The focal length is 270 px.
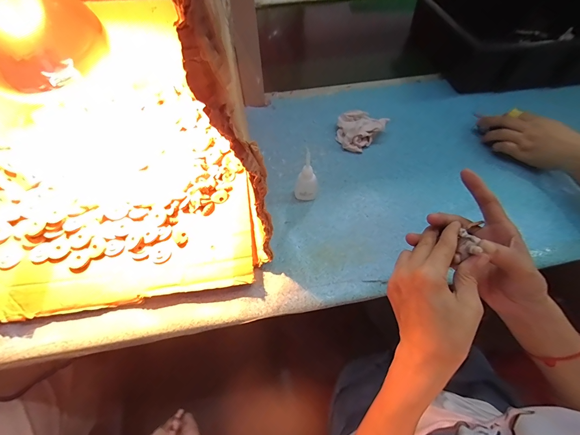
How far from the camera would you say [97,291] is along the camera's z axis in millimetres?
347

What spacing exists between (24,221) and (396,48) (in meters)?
0.975

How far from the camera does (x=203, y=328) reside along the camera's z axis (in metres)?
0.338

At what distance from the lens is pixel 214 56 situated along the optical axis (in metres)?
0.131

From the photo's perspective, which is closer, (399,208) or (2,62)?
(2,62)

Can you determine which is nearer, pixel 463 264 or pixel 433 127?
pixel 463 264

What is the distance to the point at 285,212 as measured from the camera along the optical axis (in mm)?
420

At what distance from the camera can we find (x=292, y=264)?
1.235 ft

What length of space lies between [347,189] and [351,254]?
0.364 ft

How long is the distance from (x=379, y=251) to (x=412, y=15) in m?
0.649

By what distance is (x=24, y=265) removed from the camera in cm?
35.6

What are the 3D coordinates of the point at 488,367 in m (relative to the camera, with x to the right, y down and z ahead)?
(0.329, 0.249, 0.452)

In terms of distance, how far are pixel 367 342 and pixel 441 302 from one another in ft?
1.914

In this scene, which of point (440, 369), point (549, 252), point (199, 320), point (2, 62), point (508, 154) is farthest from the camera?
point (508, 154)

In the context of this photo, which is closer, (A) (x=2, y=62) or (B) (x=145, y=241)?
(A) (x=2, y=62)

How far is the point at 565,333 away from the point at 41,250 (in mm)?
614

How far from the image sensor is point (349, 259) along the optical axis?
38.3cm

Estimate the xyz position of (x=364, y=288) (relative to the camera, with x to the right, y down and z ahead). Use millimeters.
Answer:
(98, 94, 361)

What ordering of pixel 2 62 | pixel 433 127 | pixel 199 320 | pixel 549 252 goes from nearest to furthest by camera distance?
pixel 2 62
pixel 199 320
pixel 549 252
pixel 433 127

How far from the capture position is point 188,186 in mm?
425

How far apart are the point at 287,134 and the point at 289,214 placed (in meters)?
0.173

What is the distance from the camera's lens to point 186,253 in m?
0.374

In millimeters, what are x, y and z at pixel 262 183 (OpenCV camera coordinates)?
(-22, -27, 216)
